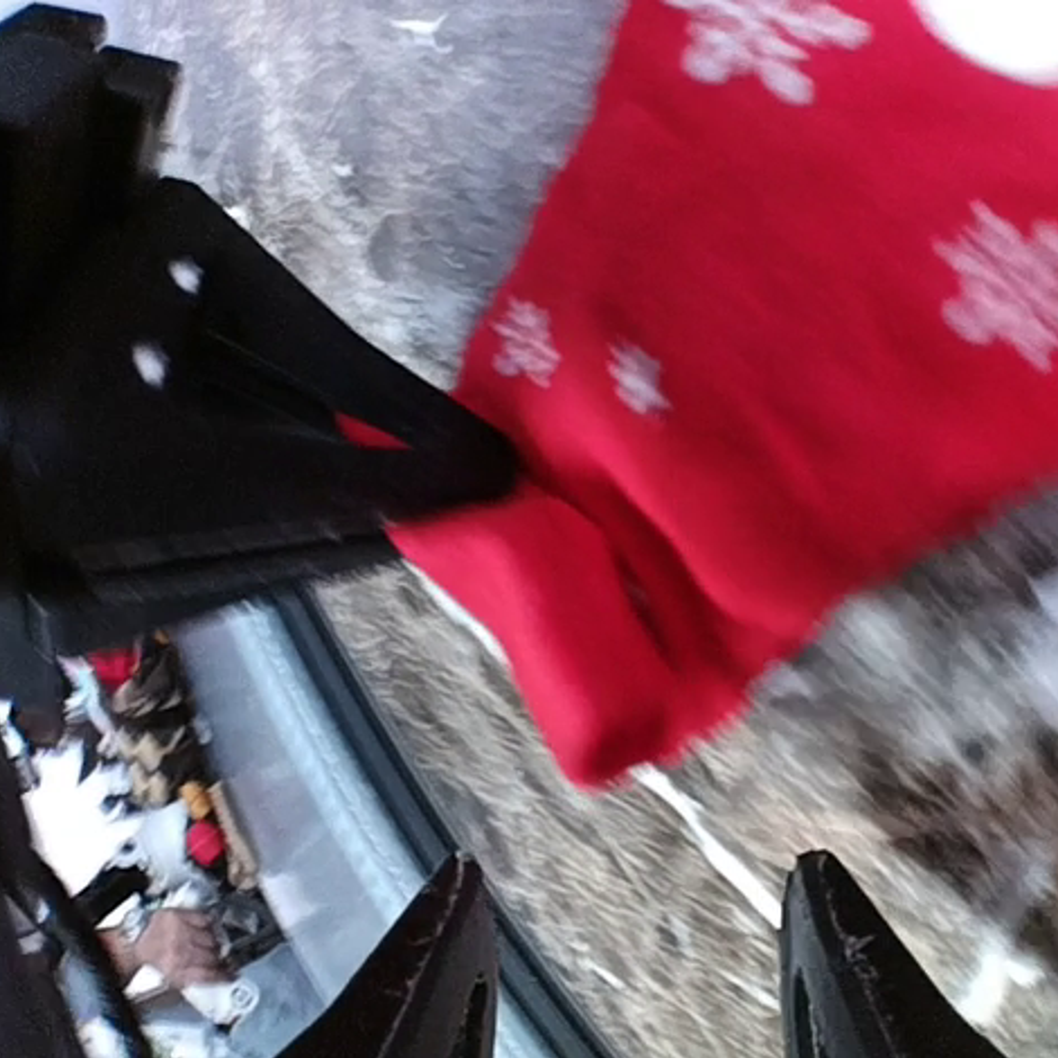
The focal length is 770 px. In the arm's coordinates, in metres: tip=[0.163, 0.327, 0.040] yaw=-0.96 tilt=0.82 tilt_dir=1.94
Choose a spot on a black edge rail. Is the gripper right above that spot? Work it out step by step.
Black edge rail: pixel (581, 1036)
Where the gripper would land: (781, 830)
Error right in the image ≈ -0.063 m
Error up in the image ≈ -0.117 m
Image right, in the arm's axes = (cos(yaw), sin(yaw)) = (cos(-0.96), sin(-0.96)) = (0.574, -0.819)
Image up, in the arm's axes = (-sin(yaw), cos(yaw)) = (0.819, 0.574)
Move = error right * image right + error up * image up = -0.063 * (0.574, -0.819) + (-0.117) * (0.819, 0.574) = (-0.132, -0.016) m
Goal = tip + move = (0.163, 0.327) + (-0.132, -0.016) = (0.031, 0.311) m
Length of the move = sqrt((-0.132)^2 + (-0.016)^2) = 0.133 m
Lined up (within 0.02 m)? 0.133 >= 0.02, so no
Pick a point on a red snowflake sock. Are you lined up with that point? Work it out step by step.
Red snowflake sock: pixel (852, 287)
Where the gripper would land: (781, 830)
Error right in the image ≈ 0.011 m
Error up in the image ≈ 0.080 m
Image right, in the arm's axes = (cos(yaw), sin(yaw)) = (cos(-0.96), sin(-0.96)) = (0.574, -0.819)
Image up, in the arm's axes = (-sin(yaw), cos(yaw)) = (0.819, 0.574)
Move = error right * image right + error up * image up = 0.011 * (0.574, -0.819) + 0.080 * (0.819, 0.574) = (0.072, 0.037) m
Goal = tip + move = (0.163, 0.327) + (0.072, 0.037) = (0.235, 0.364) m
Length of the move = sqrt(0.072^2 + 0.037^2) = 0.081 m
Lined up (within 0.02 m)? 0.081 >= 0.02, so no
